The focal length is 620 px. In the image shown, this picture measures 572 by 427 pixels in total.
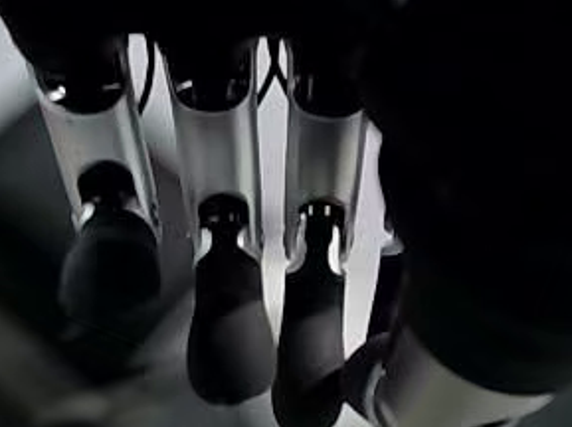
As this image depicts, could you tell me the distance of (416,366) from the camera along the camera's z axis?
7.9 centimetres

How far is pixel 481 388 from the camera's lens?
7.5cm

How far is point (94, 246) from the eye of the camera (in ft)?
0.367

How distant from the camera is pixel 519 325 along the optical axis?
6.5 cm

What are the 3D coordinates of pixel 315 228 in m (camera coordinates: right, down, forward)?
(0.006, 0.003, 0.131)

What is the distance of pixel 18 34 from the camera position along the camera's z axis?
0.087m

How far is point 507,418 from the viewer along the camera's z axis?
3.39 inches

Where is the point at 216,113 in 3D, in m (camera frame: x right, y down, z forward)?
(-0.014, -0.019, 0.128)

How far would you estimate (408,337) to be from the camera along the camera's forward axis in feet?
0.256

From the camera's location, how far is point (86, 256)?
0.110 meters

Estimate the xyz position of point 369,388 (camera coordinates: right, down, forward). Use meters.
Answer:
(0.014, 0.029, 0.099)

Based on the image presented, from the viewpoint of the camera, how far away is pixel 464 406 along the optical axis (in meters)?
0.080
